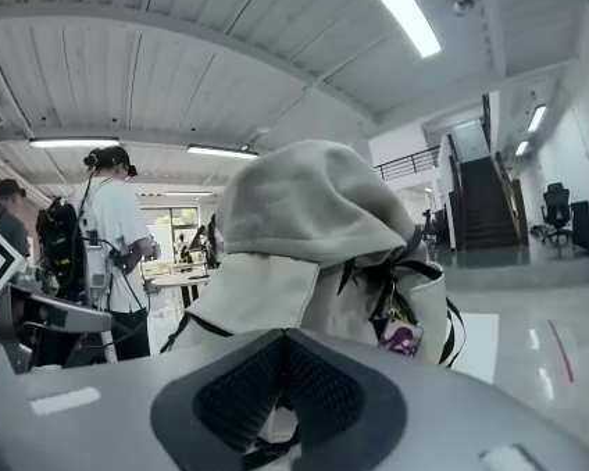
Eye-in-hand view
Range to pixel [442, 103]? In camera coordinates, pixel [442, 103] has a depth of 2.42 m.
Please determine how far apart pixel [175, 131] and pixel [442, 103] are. The segment joining pixel [175, 131] and pixel [442, 103] has a length of 4.11 m.
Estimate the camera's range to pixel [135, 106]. From the viewpoint of this photo, pixel [135, 106] is 2.00 m away.
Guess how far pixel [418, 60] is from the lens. Looking through the camera, pixel [418, 60] is about 1.88 m away.
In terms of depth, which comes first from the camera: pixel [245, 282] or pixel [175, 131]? Between pixel [175, 131] and pixel [245, 282], the nearer to the camera turns out to be pixel [245, 282].
